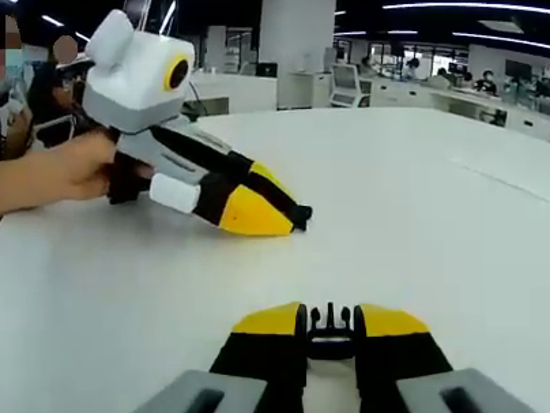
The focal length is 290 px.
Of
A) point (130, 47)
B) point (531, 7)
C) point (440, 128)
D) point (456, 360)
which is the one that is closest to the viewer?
point (456, 360)

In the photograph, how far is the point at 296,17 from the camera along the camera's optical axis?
13.141ft

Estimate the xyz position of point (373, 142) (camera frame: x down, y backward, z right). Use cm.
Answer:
(-10.3, -42.9, 15.7)

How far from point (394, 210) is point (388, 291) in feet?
0.333

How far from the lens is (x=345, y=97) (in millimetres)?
3044

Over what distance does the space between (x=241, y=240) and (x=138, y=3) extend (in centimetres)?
86.9

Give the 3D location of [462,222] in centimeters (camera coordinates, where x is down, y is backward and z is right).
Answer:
(1.7, -20.5, 15.7)

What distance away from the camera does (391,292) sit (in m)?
0.147

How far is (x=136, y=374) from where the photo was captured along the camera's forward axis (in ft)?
0.350

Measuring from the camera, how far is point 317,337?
0.101 meters

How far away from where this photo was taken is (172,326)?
13.5 cm

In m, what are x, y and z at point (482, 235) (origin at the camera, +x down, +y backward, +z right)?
(0.027, -0.185, 0.164)

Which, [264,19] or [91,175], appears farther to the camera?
[264,19]

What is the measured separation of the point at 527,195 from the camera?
0.787ft

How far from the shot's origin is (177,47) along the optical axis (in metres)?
0.167

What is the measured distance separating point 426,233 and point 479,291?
2.70 inches

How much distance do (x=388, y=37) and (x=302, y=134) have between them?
5872 millimetres

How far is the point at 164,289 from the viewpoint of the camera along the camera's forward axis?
159 millimetres

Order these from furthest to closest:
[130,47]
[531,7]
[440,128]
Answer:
[531,7]
[440,128]
[130,47]

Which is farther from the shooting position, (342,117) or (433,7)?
(433,7)

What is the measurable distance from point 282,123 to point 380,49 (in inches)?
222.64

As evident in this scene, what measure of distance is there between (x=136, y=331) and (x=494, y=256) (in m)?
0.234

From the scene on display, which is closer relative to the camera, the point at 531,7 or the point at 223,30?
the point at 531,7
